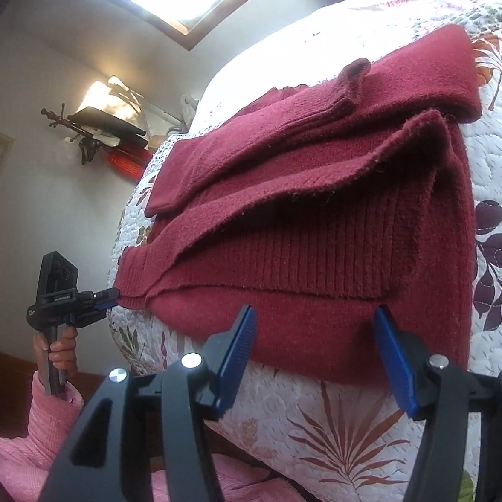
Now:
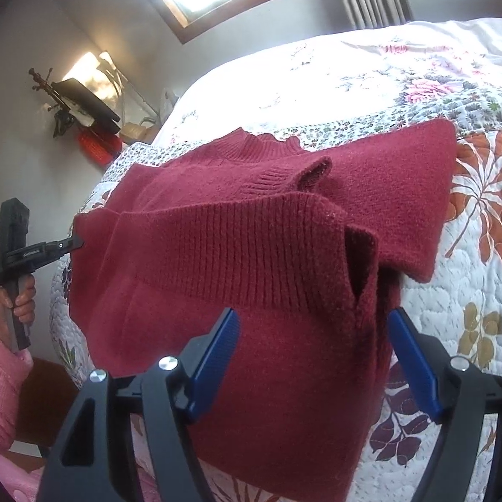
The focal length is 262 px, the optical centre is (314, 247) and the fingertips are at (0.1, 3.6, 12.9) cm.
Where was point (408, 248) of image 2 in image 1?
[453, 87]
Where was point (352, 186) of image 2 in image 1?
[392, 71]
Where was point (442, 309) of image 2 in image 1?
out of view
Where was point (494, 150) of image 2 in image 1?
out of view
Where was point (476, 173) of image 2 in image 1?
[493, 54]
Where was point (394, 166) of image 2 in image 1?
[422, 52]
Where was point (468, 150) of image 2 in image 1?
[481, 43]
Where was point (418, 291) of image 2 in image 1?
[476, 138]
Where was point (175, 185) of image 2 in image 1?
[225, 132]
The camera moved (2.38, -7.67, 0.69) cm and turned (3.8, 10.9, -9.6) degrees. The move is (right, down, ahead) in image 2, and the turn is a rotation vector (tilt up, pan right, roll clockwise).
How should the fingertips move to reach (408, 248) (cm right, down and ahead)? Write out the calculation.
Same point in image 1: (453, 87)
Lens distortion: too large to triangulate
Depth by eye: about 13.6 cm
Right of the camera: about 5.1 cm
Down from the camera: about 0.1 cm
Offset = (right, down, depth) - fingertips = (5.1, 0.1, 13.6) - (0.1, 3.6, 12.9) = (5.0, -3.5, 0.7) cm
Between the fingers? no
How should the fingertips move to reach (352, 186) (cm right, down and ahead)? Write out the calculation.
Same point in image 1: (392, 71)
Lens distortion: too large to triangulate
Depth by eye: about 18.1 cm
Right of the camera = (x - centre x) * depth / focal length = (352 - 314) * 18.1 / 262 = 2.6 cm
Down from the camera = (y - centre y) * depth / focal length = (186 - 247) * 18.1 / 262 = -4.2 cm
Offset = (right, down, depth) - fingertips = (2.6, -4.2, 18.1) - (0.1, 3.6, 12.9) = (2.5, -7.8, 5.2) cm
Between the fingers? no
